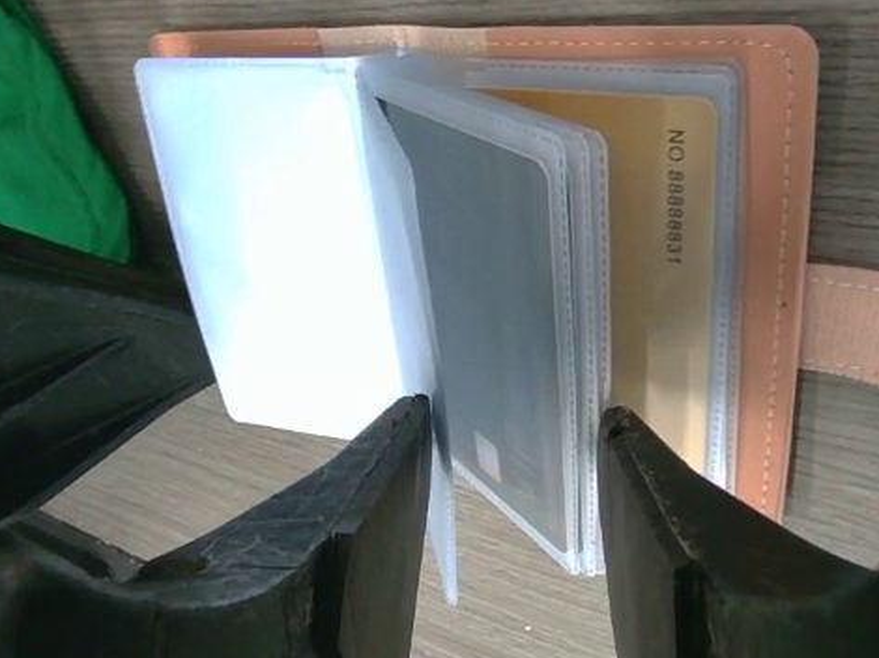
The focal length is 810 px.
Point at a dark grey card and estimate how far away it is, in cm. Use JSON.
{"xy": [485, 202], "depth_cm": 13.7}
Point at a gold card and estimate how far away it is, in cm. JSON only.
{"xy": [661, 128], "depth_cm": 13.5}
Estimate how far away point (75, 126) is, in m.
0.225
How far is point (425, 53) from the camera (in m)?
0.161
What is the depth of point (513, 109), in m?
0.131
